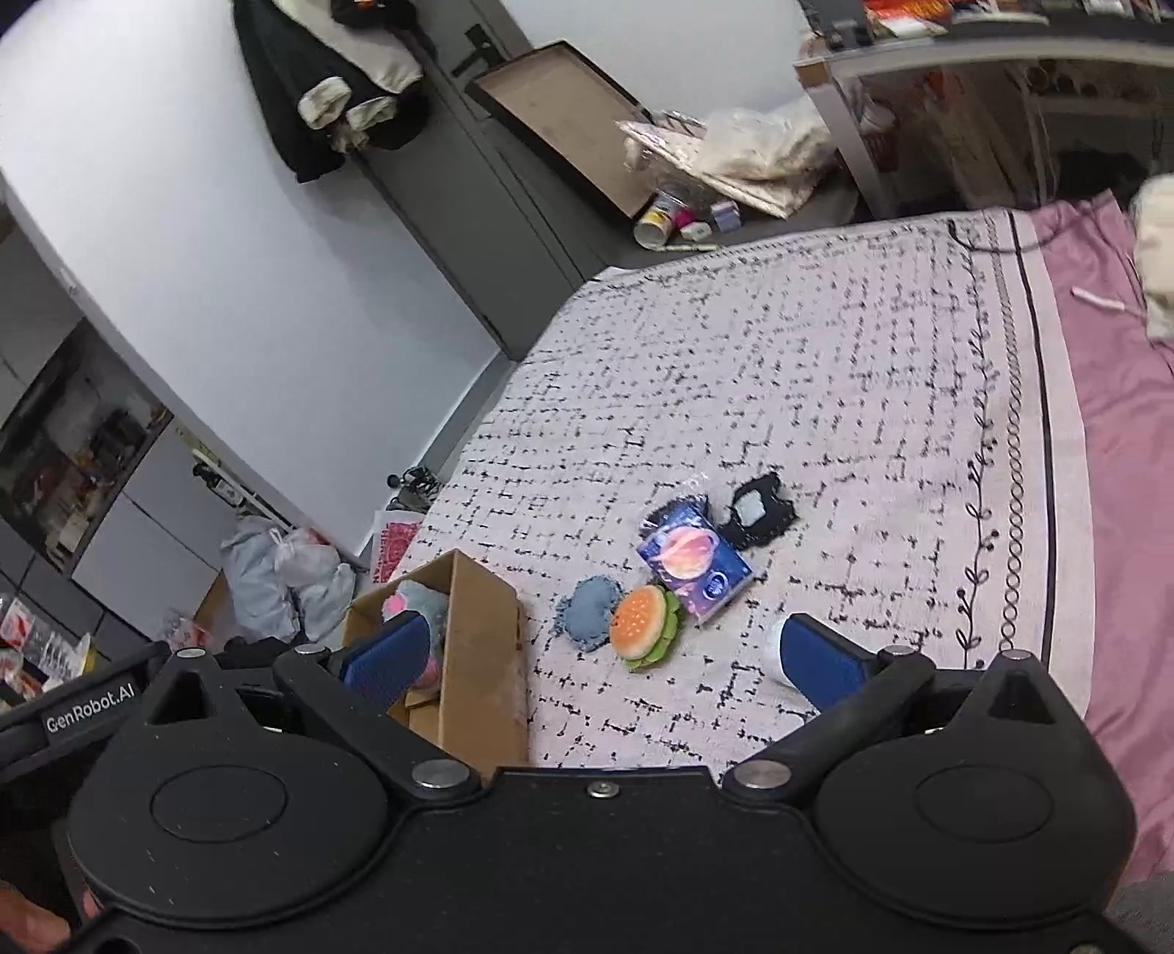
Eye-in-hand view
how wide the blue packet is (centimetres)? Tell me briefly.
Answer:
Approximately 5.1 centimeters.
How long is the blue packet, measured along its longest visible side (centimetres)? Tell me briefly.
Answer:
7.1 centimeters.
Give me the depth of the cardboard box at (475,720). (in centimetres) Answer in a sentence.
Answer:
Its depth is about 34.7 centimeters.
